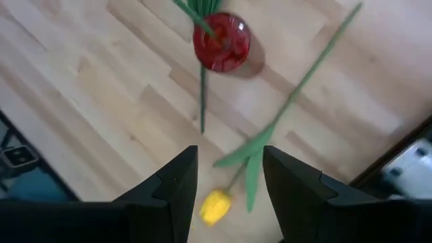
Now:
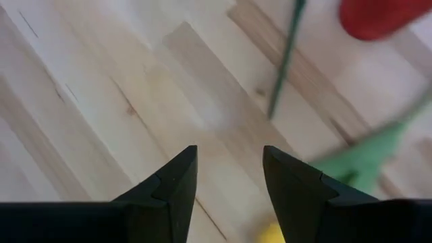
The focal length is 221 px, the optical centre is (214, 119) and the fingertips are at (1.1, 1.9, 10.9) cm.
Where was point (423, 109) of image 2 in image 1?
[284, 112]
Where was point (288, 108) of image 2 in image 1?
[211, 125]
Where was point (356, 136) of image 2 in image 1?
[251, 136]
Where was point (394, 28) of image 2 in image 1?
[261, 67]
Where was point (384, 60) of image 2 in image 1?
[260, 88]
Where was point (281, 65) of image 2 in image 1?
[202, 101]
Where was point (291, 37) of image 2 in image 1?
[202, 82]
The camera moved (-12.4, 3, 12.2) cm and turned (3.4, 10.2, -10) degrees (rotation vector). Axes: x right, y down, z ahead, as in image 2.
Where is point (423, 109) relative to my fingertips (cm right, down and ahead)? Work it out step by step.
Match in image 1: (284, 112)
Lens distortion: small
Corrected for the turn = (284, 112) rotated by (-3.4, -10.2, 10) degrees = (242, 134)
Parallax in x = 242 - 423 = -181 px
Pixels from centre = 242 - 214 = 28 px
Depth = (focal length · move right - pixels from centre · move ahead) / parallax = (221 · (-12.4) - 28 · 12.2) / (-181) = (-2740.4 - 341.6) / (-181) = -3082 / (-181) = 17.0 cm
Right of the camera ≈ 16.3 cm
Down from the camera ≈ -0.8 cm
From the fingertips = (right, down, depth) - fingertips = (16.3, -0.8, 17.0) - (1.1, 1.9, 10.9) = (15.2, -2.7, 6.1) cm
Between the fingers? no
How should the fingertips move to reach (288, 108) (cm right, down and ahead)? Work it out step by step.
Match in image 1: (211, 125)
Lens distortion: small
Corrected for the turn = (211, 125) rotated by (-3.4, -10.2, 10) degrees = (169, 134)
Parallax in x = 169 - 288 = -119 px
Pixels from centre = 169 - 214 = -45 px
Depth = (focal length · move right - pixels from centre · move ahead) / parallax = (221 · (-12.4) - (-45) · 12.2) / (-119) = (-2740.4 - (-549)) / (-119) = -2191.4 / (-119) = 18.4 cm
Right of the camera = (x - centre x) · depth / focal length = (288 - 214) · 18.4 / 221 = 6.2 cm
Down from the camera = (y - centre y) · depth / focal length = (108 - 119) · 18.4 / 221 = -0.9 cm
From the fingertips = (right, down, depth) - fingertips = (6.2, -0.9, 18.4) - (1.1, 1.9, 10.9) = (5.1, -2.8, 7.5) cm
Between the fingers? no
